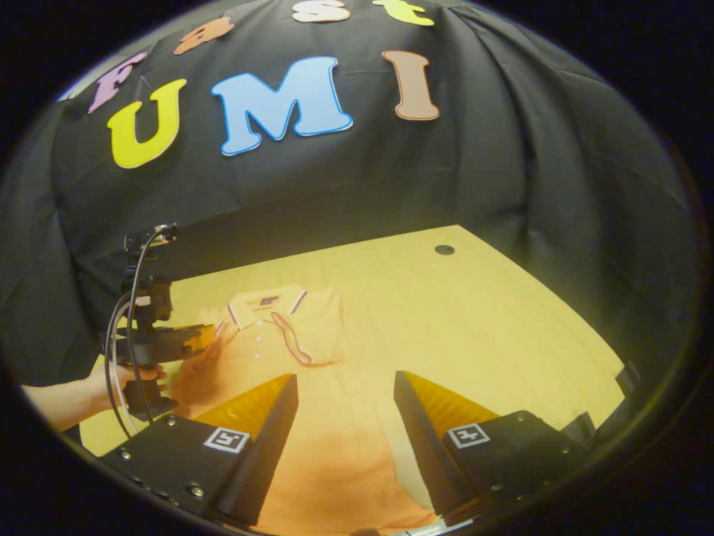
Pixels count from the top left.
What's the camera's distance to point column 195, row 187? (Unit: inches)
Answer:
20.0
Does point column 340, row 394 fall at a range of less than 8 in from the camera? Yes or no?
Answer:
no
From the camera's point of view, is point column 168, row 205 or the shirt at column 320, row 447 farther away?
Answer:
point column 168, row 205
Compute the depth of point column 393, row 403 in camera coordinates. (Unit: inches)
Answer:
10.3
